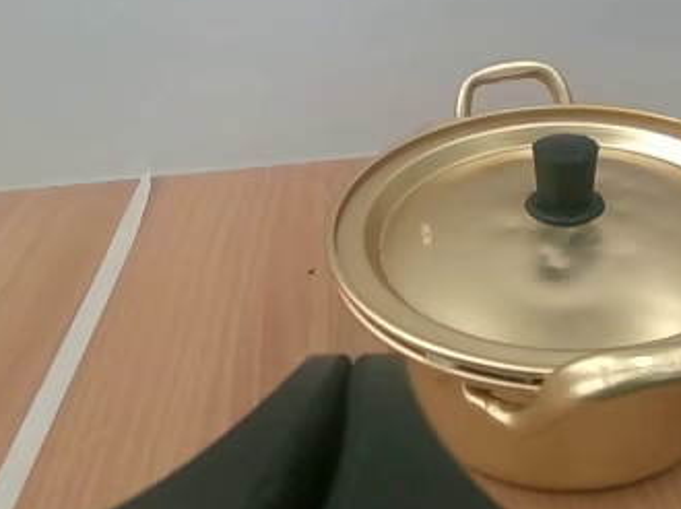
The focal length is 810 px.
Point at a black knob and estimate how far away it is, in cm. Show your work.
Pixel: (564, 178)
Edges: (565, 134), (565, 225)
Span in pixels = 225 − 134 = 91 px
Actual span ≈ 3.2 cm
Distance = focal length × actual span / span in pixels = 810 × 3.2 / 91 = 28.5 cm
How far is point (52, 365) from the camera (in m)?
0.348
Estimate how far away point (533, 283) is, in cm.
25.9
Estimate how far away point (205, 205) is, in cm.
46.1
